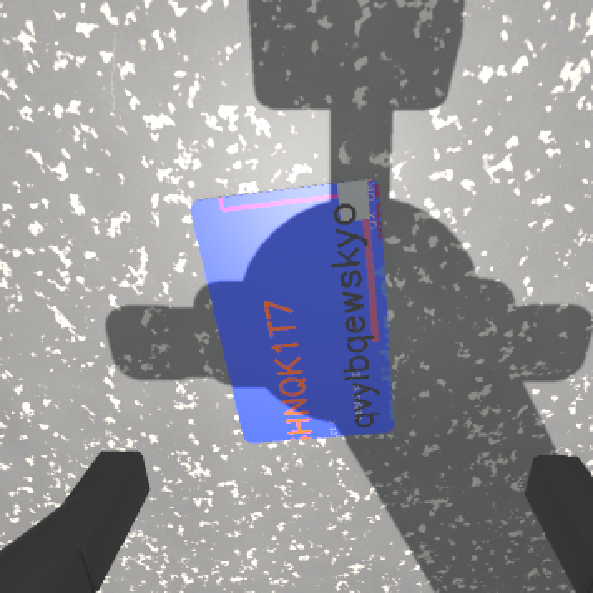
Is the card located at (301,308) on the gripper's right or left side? Pretty sure it's left.
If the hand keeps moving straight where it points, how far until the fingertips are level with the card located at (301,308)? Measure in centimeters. 5.0 cm forward.
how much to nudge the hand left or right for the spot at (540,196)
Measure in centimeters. Looks like 5.6 cm to the right.
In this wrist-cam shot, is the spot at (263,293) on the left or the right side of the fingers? left
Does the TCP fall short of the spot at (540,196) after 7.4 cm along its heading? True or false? False
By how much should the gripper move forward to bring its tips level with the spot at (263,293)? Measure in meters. 0.050 m from the fingertips.
